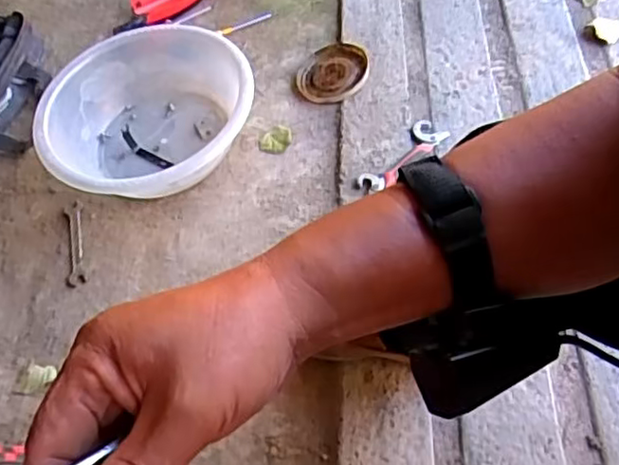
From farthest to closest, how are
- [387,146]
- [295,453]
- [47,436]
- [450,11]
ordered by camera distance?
1. [450,11]
2. [387,146]
3. [295,453]
4. [47,436]

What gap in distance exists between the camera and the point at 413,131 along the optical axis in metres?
0.98

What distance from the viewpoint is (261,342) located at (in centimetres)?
25.9

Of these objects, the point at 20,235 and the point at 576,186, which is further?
the point at 20,235

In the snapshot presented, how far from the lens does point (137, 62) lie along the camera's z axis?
1088mm

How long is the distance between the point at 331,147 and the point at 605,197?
722mm

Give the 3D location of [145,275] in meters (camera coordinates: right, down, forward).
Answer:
(-0.239, 0.061, 0.940)

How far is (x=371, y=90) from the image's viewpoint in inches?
40.41

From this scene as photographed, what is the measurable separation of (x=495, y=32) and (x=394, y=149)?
0.29 m

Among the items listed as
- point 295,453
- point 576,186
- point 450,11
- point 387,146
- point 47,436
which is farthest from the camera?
point 450,11

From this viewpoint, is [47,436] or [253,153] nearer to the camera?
[47,436]

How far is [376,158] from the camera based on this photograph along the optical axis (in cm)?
96.3

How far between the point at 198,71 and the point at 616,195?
923 millimetres

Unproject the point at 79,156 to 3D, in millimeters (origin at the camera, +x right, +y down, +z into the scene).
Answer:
(-401, -135, 1106)

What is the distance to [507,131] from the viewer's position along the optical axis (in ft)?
1.00

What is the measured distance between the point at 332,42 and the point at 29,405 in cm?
75.0

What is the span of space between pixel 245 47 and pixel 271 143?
237 mm

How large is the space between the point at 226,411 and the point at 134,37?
0.94m

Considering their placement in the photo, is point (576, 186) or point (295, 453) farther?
point (295, 453)

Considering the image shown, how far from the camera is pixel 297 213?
950 millimetres

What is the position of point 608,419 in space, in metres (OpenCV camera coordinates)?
(0.348, 0.216, 0.754)

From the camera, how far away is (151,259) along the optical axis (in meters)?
0.95

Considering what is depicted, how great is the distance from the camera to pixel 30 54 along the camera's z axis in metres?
1.16
